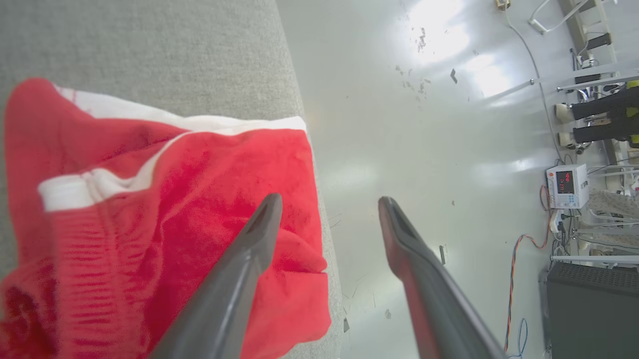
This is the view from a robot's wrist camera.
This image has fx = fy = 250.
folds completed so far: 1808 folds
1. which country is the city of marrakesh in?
morocco
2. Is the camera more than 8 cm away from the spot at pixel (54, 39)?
yes
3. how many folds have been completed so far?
1808 folds have been completed so far.
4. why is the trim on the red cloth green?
the trim on the red cloth is actually white, not green.
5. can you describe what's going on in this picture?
a gripper's two dark fingers are pointing at a crumpled red cloth with white trim, which lies on a grey fabric surface. beyond it there's a shiny pale floor with some scuffs and marks. off to the right are cables, some equipment and the legs of someone in dark trousers.
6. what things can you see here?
red and white cloth, grey fabric surface, gripper fingers, shiny floor, cables, equipment, a person's legs
